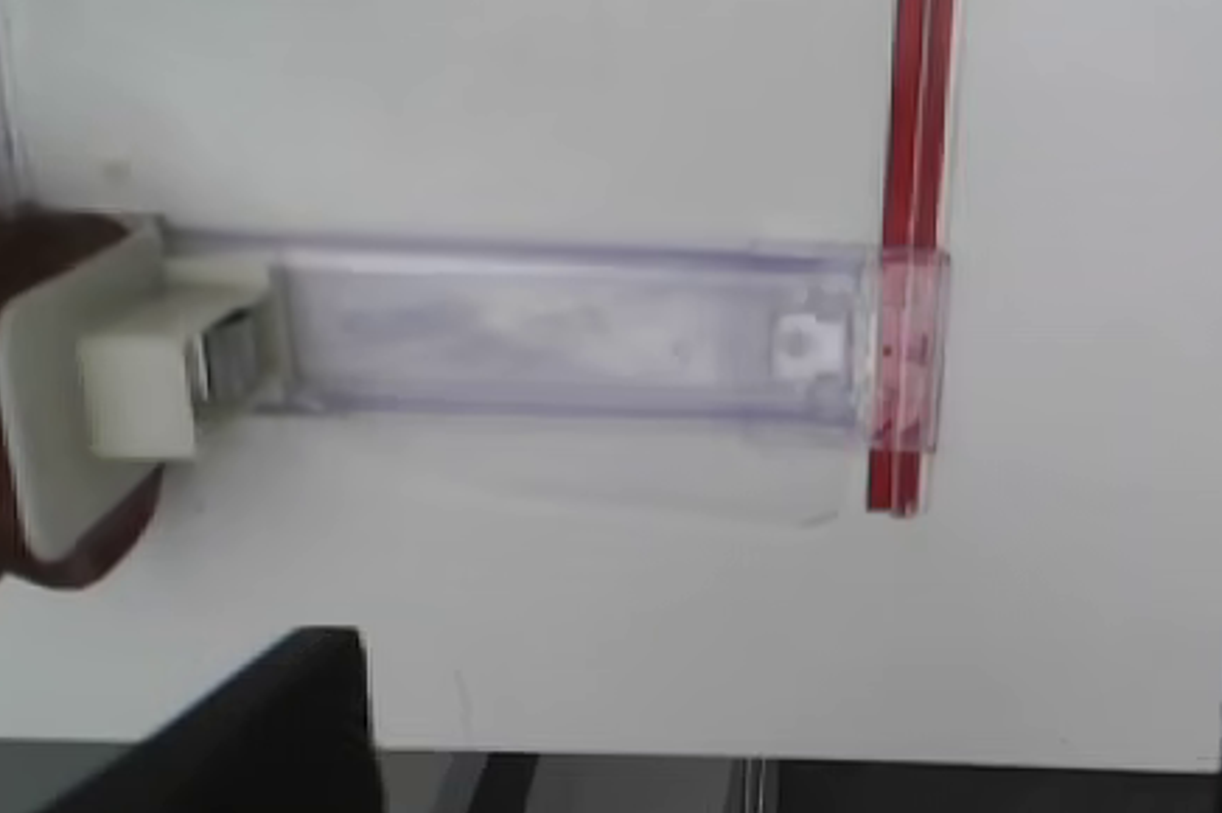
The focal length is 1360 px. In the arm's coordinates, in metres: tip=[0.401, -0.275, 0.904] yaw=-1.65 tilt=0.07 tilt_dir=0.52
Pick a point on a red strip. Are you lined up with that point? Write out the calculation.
Red strip: pixel (926, 107)
Where the gripper would land: (823, 295)
Offset right in the image ≈ 0.017 m
Offset up in the image ≈ 0.034 m
Image right, in the arm's axes = (cos(yaw), sin(yaw)) = (cos(-1.65), sin(-1.65)) = (-0.079, -0.997)
Image up, in the arm's axes = (-sin(yaw), cos(yaw)) = (0.997, -0.079)
Move = offset right × image right + offset up × image up = 0.017 × (-0.079, -0.997) + 0.034 × (0.997, -0.079) = (0.033, -0.020) m
Target = tip + move = (0.401, -0.275) + (0.033, -0.020) = (0.434, -0.295) m
Distance to move = √(0.033² + (-0.020)²) = 0.039 m
Lined up (within 0.02 m)? 0.039 ≥ 0.02, so no
